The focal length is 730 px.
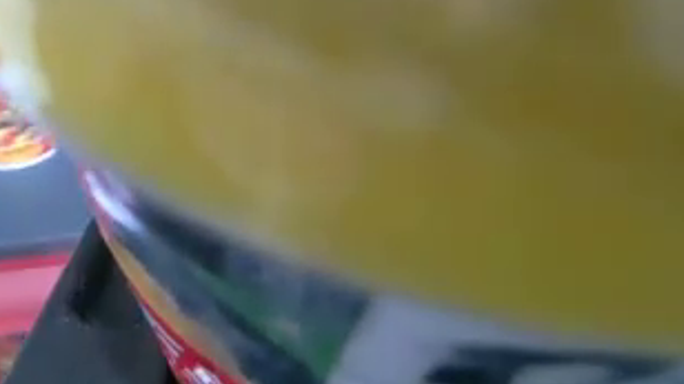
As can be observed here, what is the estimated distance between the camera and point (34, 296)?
0.364m

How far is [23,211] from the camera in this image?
371 millimetres

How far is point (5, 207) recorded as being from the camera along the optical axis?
37.2 centimetres

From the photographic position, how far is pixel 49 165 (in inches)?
15.56
